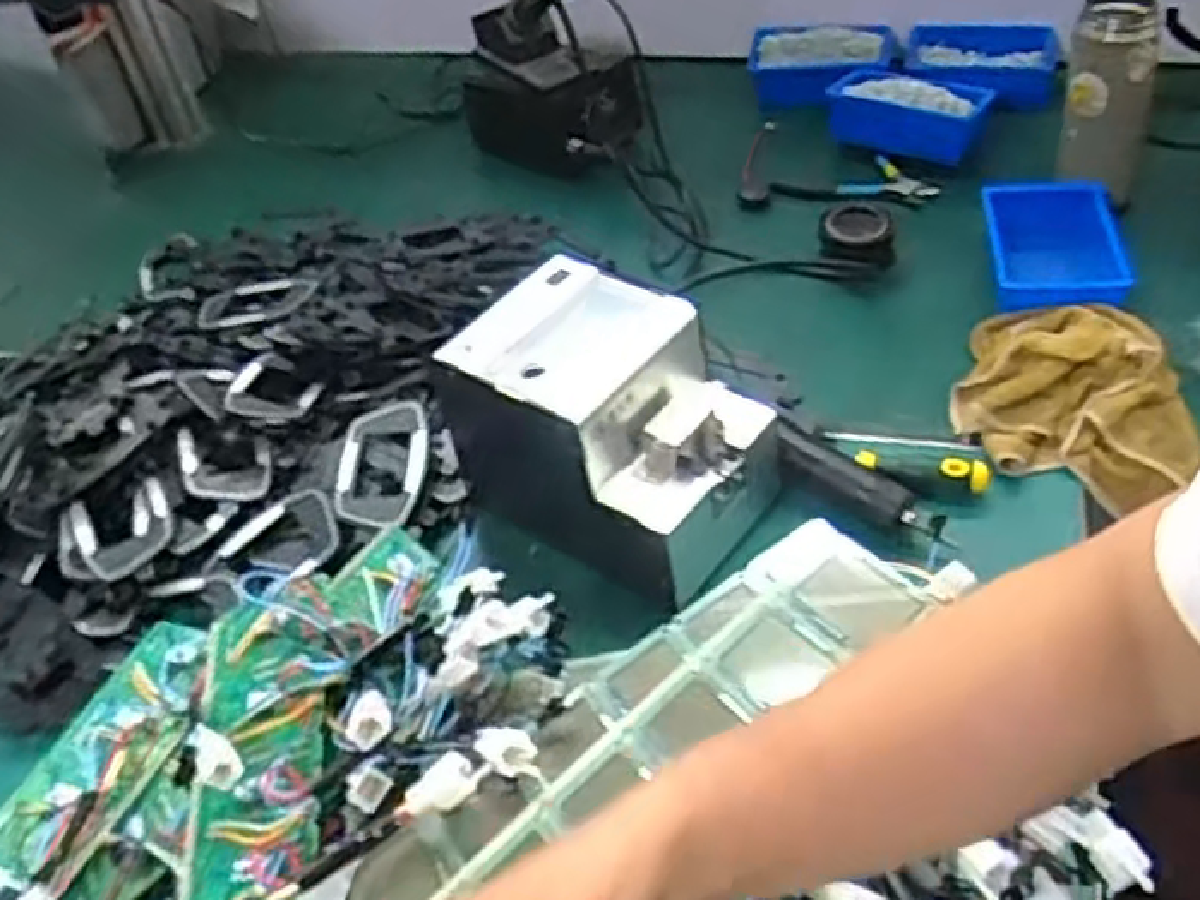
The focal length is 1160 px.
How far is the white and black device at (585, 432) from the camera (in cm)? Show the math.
Endpoints: (448, 340), (768, 511)
Real size: about 23.6 cm
Apparent size = sqrt((768 - 448)^2 + (511 - 340)^2) = 363 px
Depth = focal length * real size / apparent size = 1160 * 23.6 / 363 = 75.4 cm
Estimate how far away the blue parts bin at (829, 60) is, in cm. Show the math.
Endpoints: (748, 70), (897, 52)
Real size: about 15.9 cm
Apparent size = sqrt((897 - 748)^2 + (70 - 52)^2) = 150 px
Depth = focal length * real size / apparent size = 1160 * 15.9 / 150 = 123.0 cm
